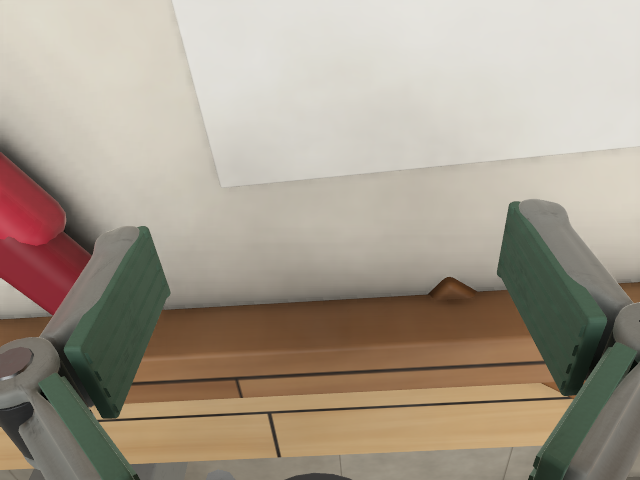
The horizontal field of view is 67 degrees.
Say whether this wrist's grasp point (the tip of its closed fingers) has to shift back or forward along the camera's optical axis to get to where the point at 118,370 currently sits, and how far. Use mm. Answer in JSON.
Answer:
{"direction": "back", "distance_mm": 27}

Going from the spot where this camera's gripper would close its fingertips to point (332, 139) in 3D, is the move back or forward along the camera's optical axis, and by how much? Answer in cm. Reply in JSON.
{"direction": "forward", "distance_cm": 3.4}

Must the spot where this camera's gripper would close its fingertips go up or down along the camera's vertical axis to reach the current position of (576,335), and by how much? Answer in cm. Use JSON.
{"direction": "down", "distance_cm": 1.7}

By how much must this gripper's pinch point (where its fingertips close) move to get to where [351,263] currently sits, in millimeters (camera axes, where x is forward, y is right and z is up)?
(70, 11, -8)

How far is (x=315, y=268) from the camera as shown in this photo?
20.8cm

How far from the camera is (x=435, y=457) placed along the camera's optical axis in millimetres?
1706

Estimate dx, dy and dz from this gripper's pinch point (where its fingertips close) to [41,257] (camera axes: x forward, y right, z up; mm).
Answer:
(35, -102, -4)

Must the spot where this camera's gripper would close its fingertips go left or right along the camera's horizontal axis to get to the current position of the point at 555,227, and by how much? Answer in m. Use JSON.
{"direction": "right", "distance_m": 0.054}

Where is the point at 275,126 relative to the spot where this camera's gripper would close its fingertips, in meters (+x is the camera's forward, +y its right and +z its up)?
(0.031, -0.018, 0.042)

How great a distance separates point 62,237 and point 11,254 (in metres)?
0.018

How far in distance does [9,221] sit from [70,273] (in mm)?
27

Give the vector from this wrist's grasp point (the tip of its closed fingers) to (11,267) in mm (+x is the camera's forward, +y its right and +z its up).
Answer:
(35, -112, -8)

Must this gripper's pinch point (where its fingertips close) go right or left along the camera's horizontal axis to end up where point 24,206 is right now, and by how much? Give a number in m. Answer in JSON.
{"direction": "left", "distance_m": 0.105}

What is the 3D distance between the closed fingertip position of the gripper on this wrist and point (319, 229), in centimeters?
6.0

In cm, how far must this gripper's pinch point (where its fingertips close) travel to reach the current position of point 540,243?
5.5

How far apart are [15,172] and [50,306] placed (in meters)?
0.051

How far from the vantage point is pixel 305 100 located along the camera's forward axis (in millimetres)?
162

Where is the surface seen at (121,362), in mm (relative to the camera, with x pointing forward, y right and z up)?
(111, -46, -28)

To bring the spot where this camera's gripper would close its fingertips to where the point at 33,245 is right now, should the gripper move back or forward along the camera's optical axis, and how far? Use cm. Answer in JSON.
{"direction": "forward", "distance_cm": 3.3}

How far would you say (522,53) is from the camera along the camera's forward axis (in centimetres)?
15.4
